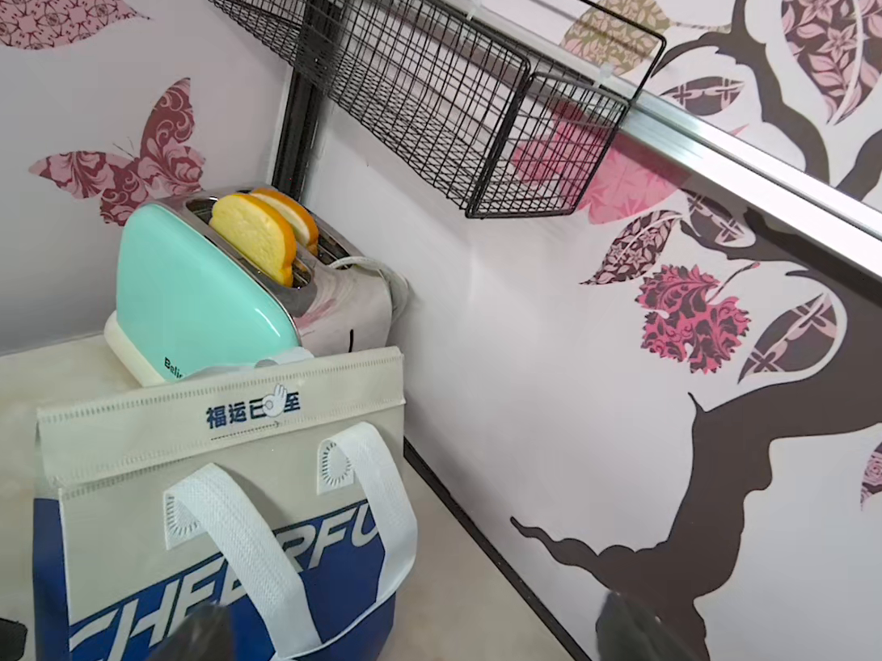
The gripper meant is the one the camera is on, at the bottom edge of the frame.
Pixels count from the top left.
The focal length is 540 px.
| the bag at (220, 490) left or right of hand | left |
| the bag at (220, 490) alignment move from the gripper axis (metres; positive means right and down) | (-0.088, 0.083) |
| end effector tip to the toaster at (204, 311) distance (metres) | 0.446 |
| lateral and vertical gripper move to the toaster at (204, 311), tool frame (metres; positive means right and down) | (-0.195, 0.125) |
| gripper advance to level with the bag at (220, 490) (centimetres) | 12.2 |
